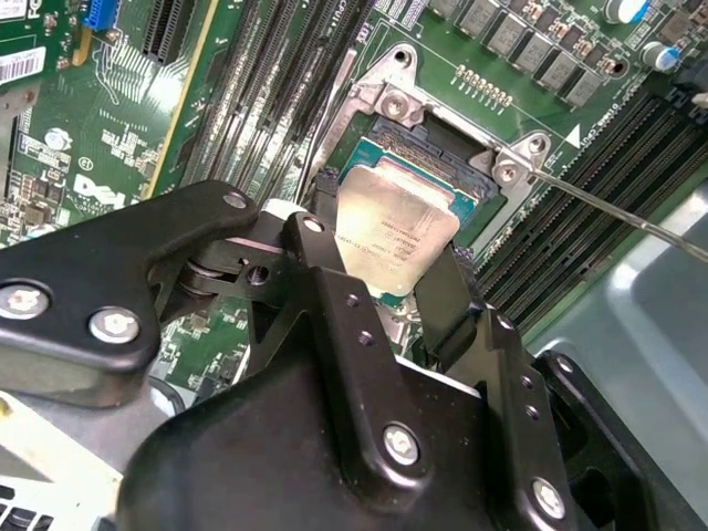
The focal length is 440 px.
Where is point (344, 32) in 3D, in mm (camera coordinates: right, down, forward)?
(-2, -71, 134)

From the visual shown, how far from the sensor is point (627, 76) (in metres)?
0.140

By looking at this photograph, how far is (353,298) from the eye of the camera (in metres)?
0.087

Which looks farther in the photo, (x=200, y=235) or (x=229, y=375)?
(x=229, y=375)

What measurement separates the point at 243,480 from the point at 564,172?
151 millimetres

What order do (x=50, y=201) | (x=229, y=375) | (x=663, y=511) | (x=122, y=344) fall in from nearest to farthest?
(x=122, y=344) < (x=663, y=511) < (x=50, y=201) < (x=229, y=375)

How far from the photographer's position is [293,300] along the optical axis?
94 mm

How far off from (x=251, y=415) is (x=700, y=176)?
178 mm

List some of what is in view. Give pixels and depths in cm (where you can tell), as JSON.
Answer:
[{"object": "thin socket lever", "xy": [620, 211]}, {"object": "cpu", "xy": [393, 232], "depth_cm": 14.8}, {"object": "open motherboard socket", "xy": [437, 137], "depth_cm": 15.1}]

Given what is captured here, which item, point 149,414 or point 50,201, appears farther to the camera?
point 50,201

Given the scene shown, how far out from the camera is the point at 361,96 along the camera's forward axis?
0.144 metres

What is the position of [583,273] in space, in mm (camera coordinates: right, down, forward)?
(95, 4, 180)

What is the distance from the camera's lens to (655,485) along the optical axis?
0.280 ft

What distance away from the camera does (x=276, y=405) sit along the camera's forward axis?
0.065 metres

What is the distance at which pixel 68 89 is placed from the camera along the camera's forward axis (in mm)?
146

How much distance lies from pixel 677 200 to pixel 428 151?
0.321 ft

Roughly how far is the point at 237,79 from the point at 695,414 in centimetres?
17.7

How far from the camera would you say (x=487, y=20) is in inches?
5.05
